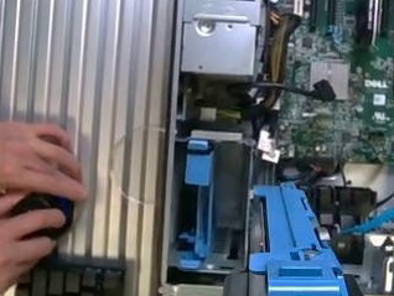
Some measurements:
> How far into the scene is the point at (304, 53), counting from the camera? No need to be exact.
About 549 mm from the camera.
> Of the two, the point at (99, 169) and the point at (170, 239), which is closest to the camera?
The point at (170, 239) is in front.
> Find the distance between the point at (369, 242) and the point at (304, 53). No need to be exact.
Around 220 mm, point to point.
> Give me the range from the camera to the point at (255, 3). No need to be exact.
Maybe 407 mm.
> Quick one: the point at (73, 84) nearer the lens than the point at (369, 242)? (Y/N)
N
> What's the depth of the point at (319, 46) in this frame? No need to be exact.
It's roughly 546 mm from the lens.
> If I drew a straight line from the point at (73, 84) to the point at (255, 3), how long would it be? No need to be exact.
Close to 286 mm.
